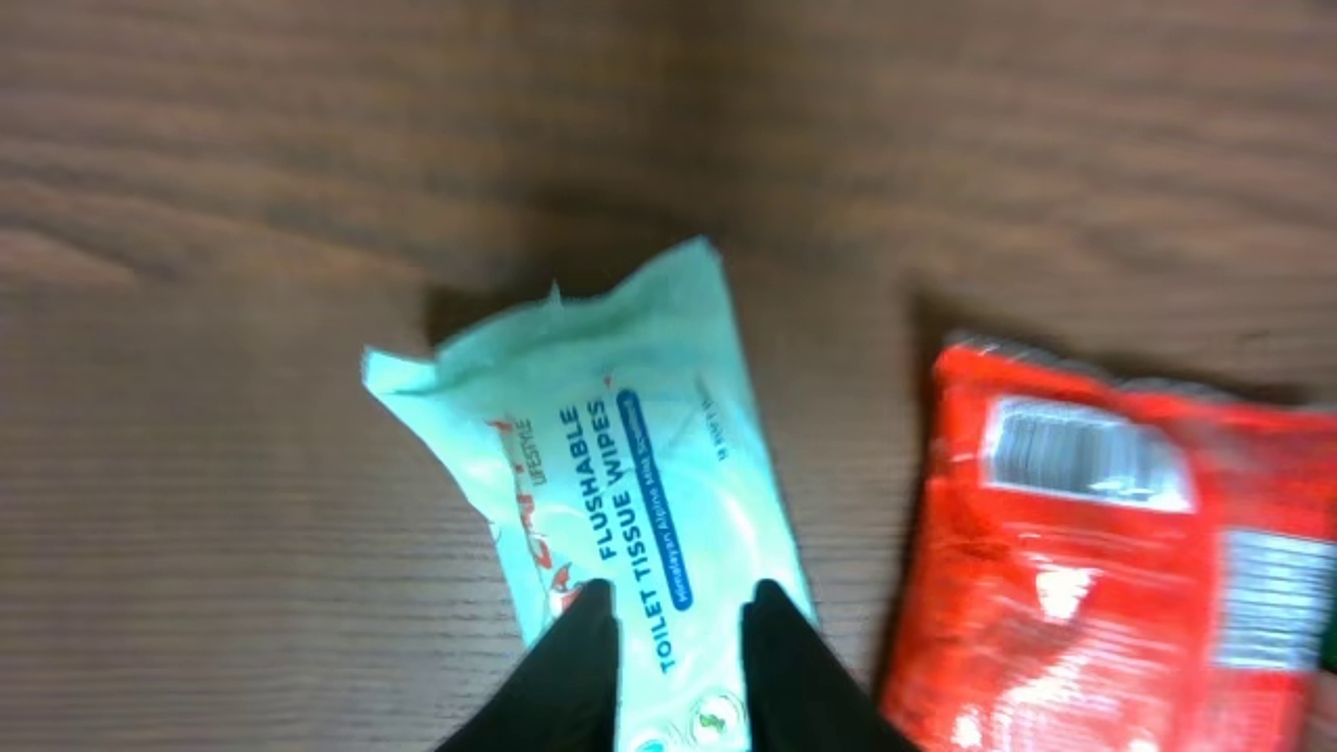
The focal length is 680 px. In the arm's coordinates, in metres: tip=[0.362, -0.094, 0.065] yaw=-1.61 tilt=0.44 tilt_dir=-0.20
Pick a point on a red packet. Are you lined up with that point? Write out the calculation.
Red packet: pixel (1120, 583)
Where the gripper would land: (646, 502)
Error right in the image ≈ 0.103 m
Error up in the image ≈ -0.012 m
Image right, in the arm's axes = (cos(yaw), sin(yaw)) = (cos(-1.61), sin(-1.61)) = (-0.039, -0.999)
Image up, in the arm's axes = (-sin(yaw), cos(yaw)) = (0.999, -0.039)
Move = error right * image right + error up * image up = 0.103 * (-0.039, -0.999) + (-0.012) * (0.999, -0.039) = (-0.016, -0.102) m
Target = tip + move = (0.362, -0.094) + (-0.016, -0.102) = (0.346, -0.196) m
Distance to move = sqrt((-0.016)^2 + (-0.102)^2) = 0.103 m
Lined up (within 0.02 m)? 0.103 >= 0.02, so no
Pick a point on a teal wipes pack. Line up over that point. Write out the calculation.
Teal wipes pack: pixel (558, 431)
Where the gripper would land: (646, 502)
Error right in the image ≈ -0.020 m
Error up in the image ≈ 0.021 m
Image right, in the arm's axes = (cos(yaw), sin(yaw)) = (cos(-1.61), sin(-1.61)) = (-0.039, -0.999)
Image up, in the arm's axes = (-sin(yaw), cos(yaw)) = (0.999, -0.039)
Move = error right * image right + error up * image up = -0.020 * (-0.039, -0.999) + 0.021 * (0.999, -0.039) = (0.022, 0.019) m
Target = tip + move = (0.362, -0.094) + (0.022, 0.019) = (0.384, -0.075) m
Distance to move = sqrt(0.022^2 + 0.019^2) = 0.029 m
Lined up before moving (within 0.02 m)? 0.029 >= 0.02, so no
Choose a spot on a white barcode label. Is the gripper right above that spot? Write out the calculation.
White barcode label: pixel (1066, 450)
Where the gripper would land: (646, 502)
Error right in the image ≈ 0.094 m
Error up in the image ≈ 0.017 m
Image right, in the arm's axes = (cos(yaw), sin(yaw)) = (cos(-1.61), sin(-1.61)) = (-0.039, -0.999)
Image up, in the arm's axes = (-sin(yaw), cos(yaw)) = (0.999, -0.039)
Move = error right * image right + error up * image up = 0.094 * (-0.039, -0.999) + 0.017 * (0.999, -0.039) = (0.013, -0.095) m
Target = tip + move = (0.362, -0.094) + (0.013, -0.095) = (0.375, -0.189) m
Distance to move = sqrt(0.013^2 + (-0.095)^2) = 0.096 m
Lined up (within 0.02 m)? 0.096 >= 0.02, so no
